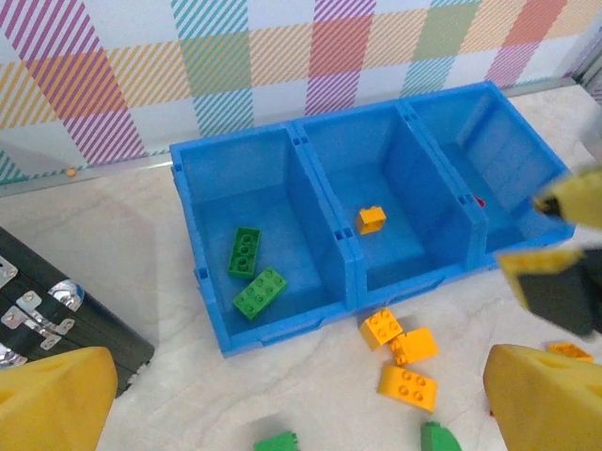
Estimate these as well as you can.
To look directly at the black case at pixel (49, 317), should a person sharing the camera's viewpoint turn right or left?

Left.

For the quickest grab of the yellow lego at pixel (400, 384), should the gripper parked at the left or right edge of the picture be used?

Right.

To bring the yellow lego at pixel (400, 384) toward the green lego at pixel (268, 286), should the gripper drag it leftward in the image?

Yes.

